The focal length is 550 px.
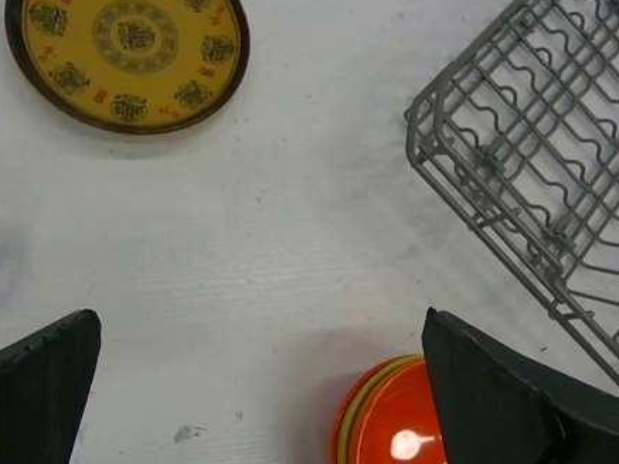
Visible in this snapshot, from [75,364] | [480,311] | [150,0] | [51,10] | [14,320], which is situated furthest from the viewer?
[480,311]

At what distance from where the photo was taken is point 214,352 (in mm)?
348

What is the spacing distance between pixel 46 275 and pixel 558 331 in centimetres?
37.3

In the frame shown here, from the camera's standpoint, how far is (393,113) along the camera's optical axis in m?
0.431

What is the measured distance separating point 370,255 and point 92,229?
0.189 m

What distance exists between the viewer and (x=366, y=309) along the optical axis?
387 mm

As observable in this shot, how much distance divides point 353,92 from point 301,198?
97mm

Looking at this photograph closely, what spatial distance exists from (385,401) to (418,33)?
30.1cm

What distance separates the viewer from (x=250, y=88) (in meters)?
0.399

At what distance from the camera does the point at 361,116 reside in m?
0.422

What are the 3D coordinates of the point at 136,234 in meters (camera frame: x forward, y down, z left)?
(0.350, 0.001, 0.111)

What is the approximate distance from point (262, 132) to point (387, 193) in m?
0.102

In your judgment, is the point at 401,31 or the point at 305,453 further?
the point at 401,31

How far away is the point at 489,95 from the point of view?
0.459 meters

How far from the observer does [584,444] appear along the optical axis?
74 millimetres

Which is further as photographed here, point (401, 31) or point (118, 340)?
point (401, 31)

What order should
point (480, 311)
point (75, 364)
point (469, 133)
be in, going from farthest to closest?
point (469, 133)
point (480, 311)
point (75, 364)

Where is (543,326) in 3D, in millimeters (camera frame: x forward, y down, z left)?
(429, 73, -180)

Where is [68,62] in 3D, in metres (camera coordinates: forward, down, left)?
(0.343, -0.106, 0.151)

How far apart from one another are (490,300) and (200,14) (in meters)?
0.295

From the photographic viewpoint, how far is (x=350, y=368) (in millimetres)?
373

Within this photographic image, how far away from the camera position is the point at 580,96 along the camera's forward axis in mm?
485

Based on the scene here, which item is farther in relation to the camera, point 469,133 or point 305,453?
point 469,133
